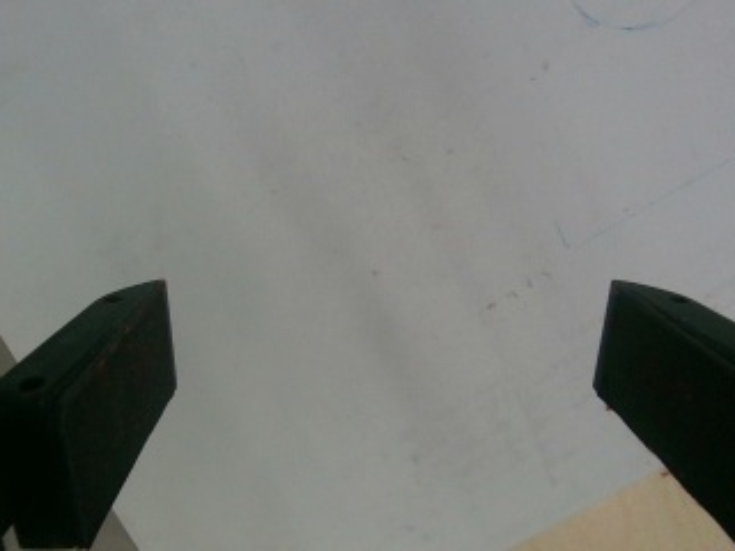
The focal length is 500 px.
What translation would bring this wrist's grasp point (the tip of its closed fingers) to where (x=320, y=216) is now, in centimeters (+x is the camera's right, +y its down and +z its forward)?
(-2.3, -3.3, 11.3)

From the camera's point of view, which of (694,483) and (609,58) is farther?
(609,58)

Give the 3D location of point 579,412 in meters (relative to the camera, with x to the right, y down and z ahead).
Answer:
(0.103, 0.067, 0.249)

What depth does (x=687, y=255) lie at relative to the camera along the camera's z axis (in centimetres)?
24.6

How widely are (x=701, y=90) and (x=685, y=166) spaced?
35mm

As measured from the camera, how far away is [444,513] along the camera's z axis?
0.813 ft

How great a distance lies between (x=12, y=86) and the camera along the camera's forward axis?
206mm

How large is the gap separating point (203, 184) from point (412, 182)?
94 millimetres

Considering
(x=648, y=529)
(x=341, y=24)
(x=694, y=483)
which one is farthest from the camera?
(x=648, y=529)

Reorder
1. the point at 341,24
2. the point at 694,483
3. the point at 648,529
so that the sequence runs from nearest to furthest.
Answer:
the point at 694,483 < the point at 341,24 < the point at 648,529

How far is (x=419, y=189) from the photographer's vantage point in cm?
22.9

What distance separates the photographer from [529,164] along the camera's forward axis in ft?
0.77

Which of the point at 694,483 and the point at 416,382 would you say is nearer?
the point at 694,483

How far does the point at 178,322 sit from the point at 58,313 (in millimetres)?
54

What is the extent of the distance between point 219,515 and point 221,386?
6.5 cm

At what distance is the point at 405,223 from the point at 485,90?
2.74 inches

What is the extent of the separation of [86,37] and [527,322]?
9.28 inches

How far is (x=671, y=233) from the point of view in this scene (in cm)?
24.4

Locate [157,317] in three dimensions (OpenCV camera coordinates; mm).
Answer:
(-38, 8, 88)

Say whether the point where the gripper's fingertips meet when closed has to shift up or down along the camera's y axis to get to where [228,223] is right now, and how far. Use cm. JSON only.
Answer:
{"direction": "up", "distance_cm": 3.0}

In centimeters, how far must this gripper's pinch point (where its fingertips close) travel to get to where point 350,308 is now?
12.0

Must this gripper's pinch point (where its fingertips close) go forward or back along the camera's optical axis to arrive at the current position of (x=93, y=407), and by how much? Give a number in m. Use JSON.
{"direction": "back", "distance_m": 0.047}

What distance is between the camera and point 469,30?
0.22 metres

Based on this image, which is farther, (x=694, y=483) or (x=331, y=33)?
(x=331, y=33)

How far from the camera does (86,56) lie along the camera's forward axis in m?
0.21

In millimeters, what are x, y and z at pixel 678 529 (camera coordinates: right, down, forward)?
(158, 129, 263)

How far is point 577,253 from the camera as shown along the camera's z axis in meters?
0.24
